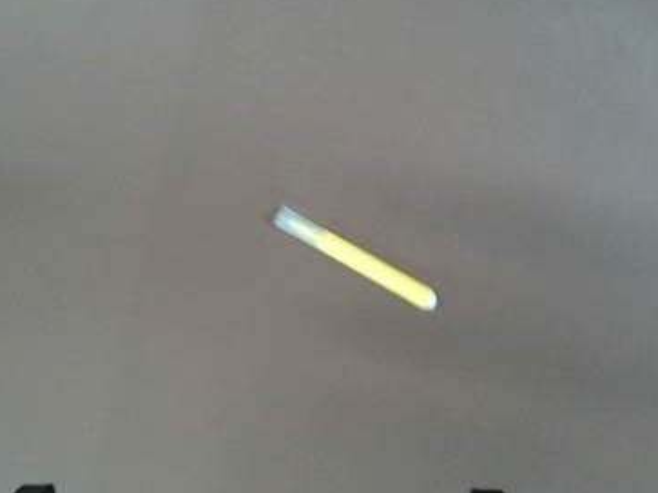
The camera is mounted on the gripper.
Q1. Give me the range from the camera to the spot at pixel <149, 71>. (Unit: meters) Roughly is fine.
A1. 0.47 m.

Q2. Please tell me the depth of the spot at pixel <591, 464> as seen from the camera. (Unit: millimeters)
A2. 582 mm.

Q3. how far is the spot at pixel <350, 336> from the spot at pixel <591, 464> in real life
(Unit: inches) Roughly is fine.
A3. 9 in.

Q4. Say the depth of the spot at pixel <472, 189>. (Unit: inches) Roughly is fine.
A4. 20 in.

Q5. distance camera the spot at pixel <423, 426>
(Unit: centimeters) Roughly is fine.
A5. 56 cm.

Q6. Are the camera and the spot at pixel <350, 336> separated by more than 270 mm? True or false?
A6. True.

